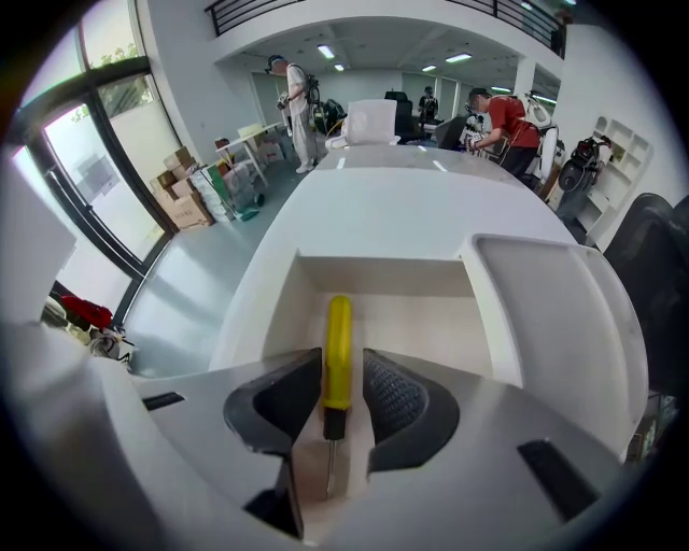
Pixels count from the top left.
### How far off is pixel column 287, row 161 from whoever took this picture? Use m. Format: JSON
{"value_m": 2.6}

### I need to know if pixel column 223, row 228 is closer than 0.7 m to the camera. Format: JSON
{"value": false}

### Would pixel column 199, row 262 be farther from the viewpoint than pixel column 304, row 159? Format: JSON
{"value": false}

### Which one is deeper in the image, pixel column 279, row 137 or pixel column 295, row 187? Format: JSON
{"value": "pixel column 279, row 137"}

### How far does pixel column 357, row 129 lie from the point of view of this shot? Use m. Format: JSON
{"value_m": 1.2}

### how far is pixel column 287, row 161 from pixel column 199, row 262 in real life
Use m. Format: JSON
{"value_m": 2.4}

